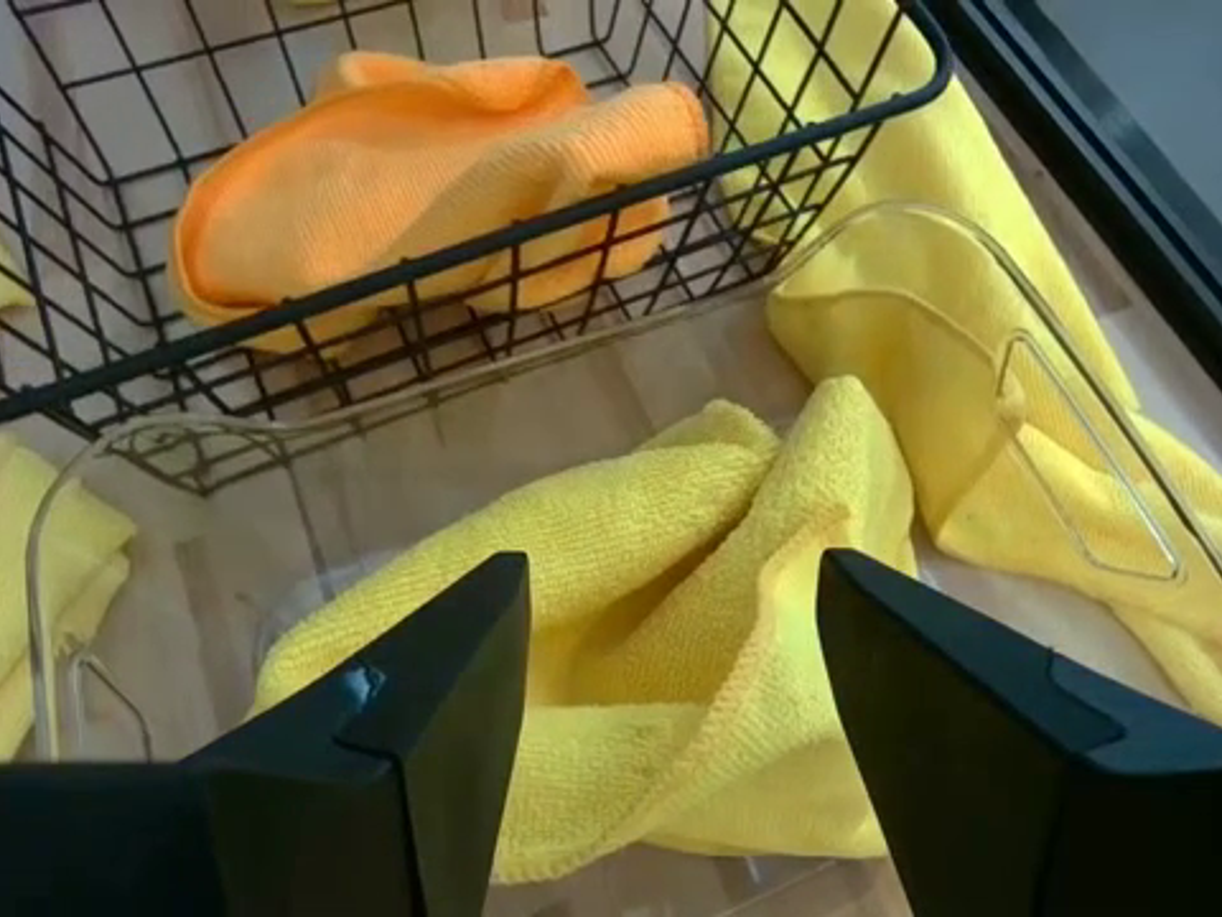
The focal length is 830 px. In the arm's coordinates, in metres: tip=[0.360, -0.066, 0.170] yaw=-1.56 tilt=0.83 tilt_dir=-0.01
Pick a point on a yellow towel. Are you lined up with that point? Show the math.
Yellow towel: at (647, 612)
Where the gripper would land if lowered vertically: (655, 716)
Error right in the image ≈ -0.001 m
Error up in the image ≈ 0.029 m
Image right, in the arm's axes = (cos(yaw), sin(yaw)) = (cos(-1.56), sin(-1.56)) = (0.011, -1.000)
Image up, in the arm's axes = (-sin(yaw), cos(yaw)) = (1.000, 0.011)
Move = error right × image right + error up × image up = -0.001 × (0.011, -1.000) + 0.029 × (1.000, 0.011) = (0.029, 0.001) m
Target = tip + move = (0.360, -0.066) + (0.029, 0.001) = (0.389, -0.065) m
Length of the move = √(0.029² + 0.001²) = 0.029 m
Lined up (within 0.02 m)? 0.029 ≥ 0.02, so no
